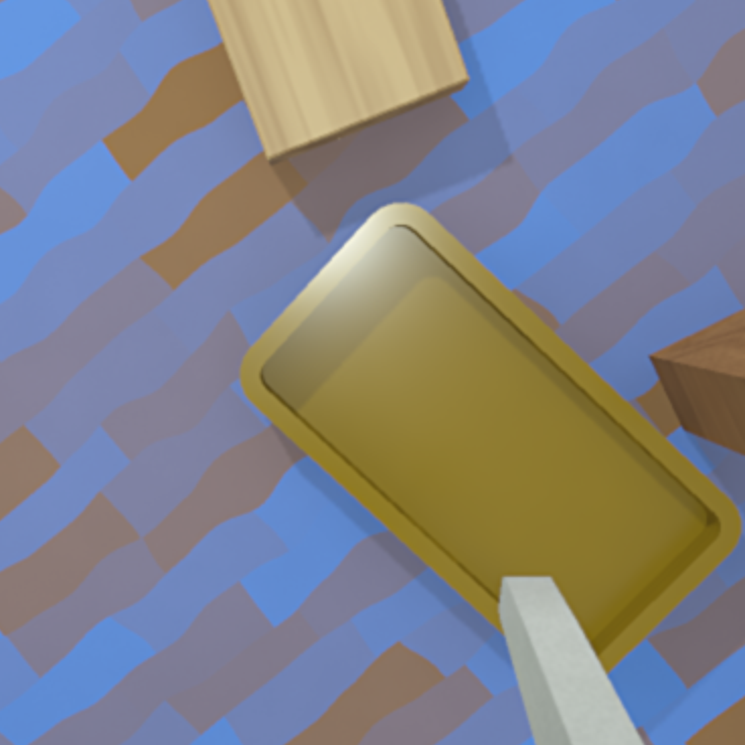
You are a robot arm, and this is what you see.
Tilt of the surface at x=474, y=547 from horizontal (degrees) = 0
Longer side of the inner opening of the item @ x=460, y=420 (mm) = 94
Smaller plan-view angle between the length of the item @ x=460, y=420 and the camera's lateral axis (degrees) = 43
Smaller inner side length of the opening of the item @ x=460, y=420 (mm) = 45
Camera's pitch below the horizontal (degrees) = 84
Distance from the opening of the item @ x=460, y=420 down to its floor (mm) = 8
